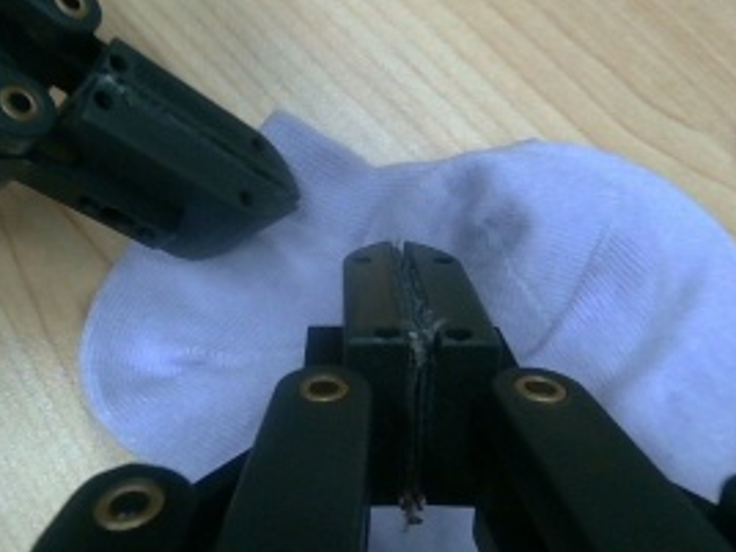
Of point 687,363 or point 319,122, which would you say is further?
point 319,122

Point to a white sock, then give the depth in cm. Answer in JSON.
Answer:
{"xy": [608, 281], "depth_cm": 11.4}

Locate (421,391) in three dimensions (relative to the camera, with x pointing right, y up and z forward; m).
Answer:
(0.007, -0.015, 0.078)

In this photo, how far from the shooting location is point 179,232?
0.333 ft

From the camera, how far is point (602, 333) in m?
0.113

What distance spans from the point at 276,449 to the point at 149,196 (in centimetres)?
5.4

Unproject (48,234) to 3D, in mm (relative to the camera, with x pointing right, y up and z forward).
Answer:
(-66, 9, 120)

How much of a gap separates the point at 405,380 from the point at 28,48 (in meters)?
0.078

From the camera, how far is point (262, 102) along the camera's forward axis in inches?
5.33

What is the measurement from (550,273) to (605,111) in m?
0.052

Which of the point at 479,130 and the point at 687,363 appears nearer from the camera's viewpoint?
the point at 687,363

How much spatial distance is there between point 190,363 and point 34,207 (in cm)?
5.0

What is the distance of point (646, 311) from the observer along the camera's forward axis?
11.4 cm

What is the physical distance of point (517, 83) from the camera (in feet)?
0.468

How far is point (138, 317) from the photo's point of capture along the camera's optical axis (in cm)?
11.2

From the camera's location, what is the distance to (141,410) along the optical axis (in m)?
0.105

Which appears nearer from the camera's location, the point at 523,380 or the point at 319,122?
the point at 523,380

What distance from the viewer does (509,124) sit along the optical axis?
13.8cm
